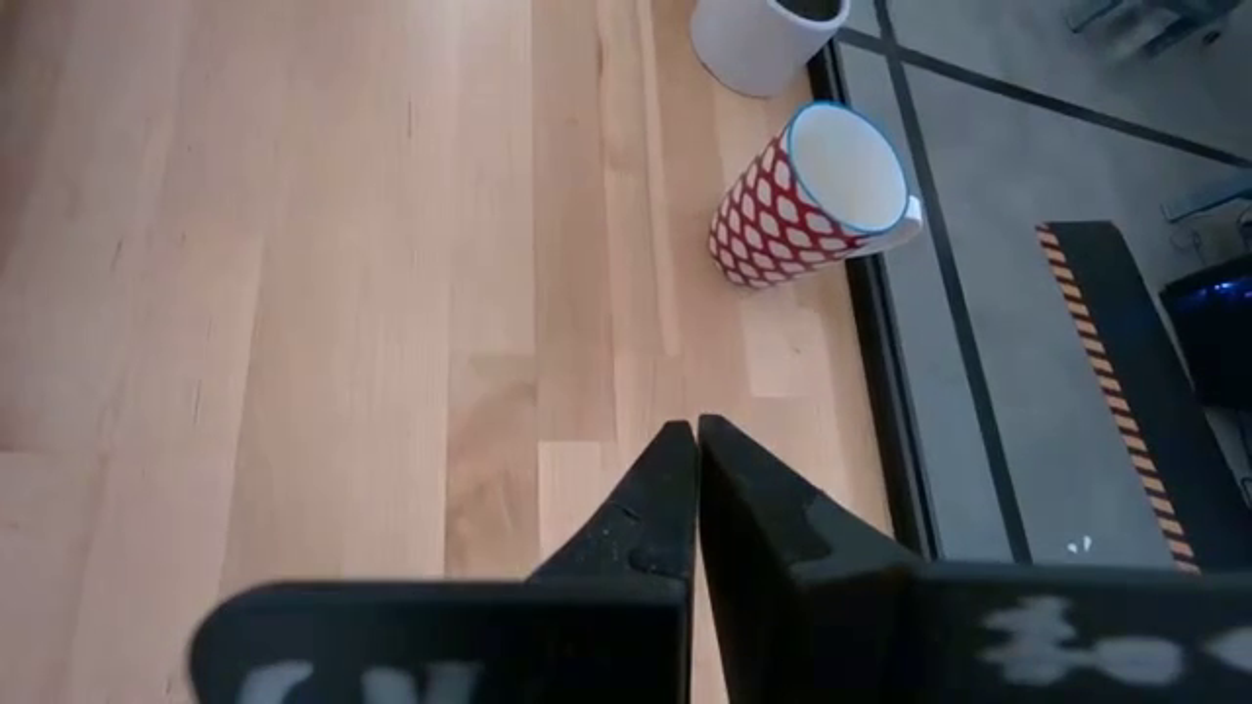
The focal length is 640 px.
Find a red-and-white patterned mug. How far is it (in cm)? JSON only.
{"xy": [818, 206], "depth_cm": 33.1}
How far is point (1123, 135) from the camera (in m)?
2.553
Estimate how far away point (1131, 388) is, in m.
2.011
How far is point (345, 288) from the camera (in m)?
0.324
